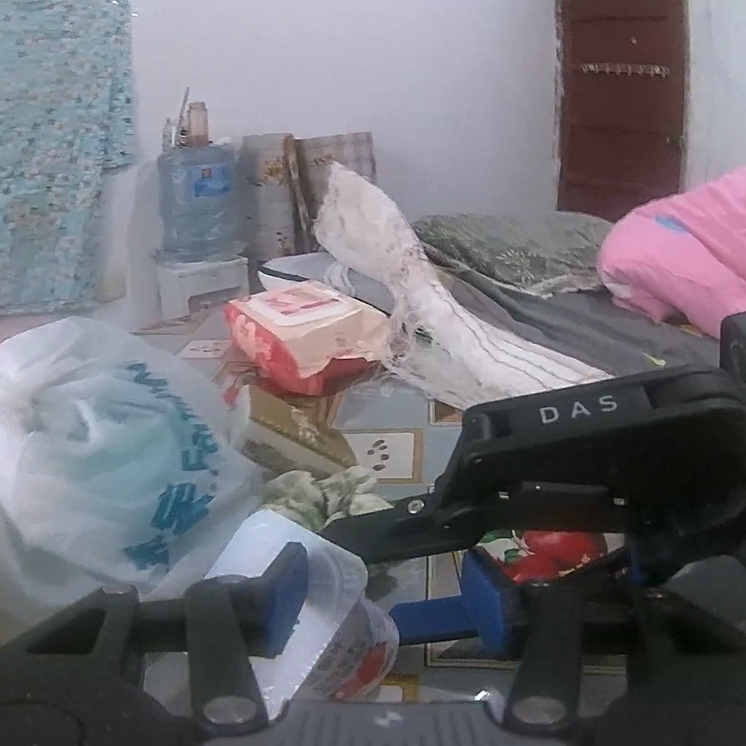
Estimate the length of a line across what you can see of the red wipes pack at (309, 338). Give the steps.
Physical span ~ 14.1 cm
Opposite edges: (244, 354), (388, 321)
Span in the image = sqrt((388 - 244)**2 + (354 - 321)**2) = 148 px
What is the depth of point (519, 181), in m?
2.546
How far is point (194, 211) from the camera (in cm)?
154.3
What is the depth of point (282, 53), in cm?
158.6
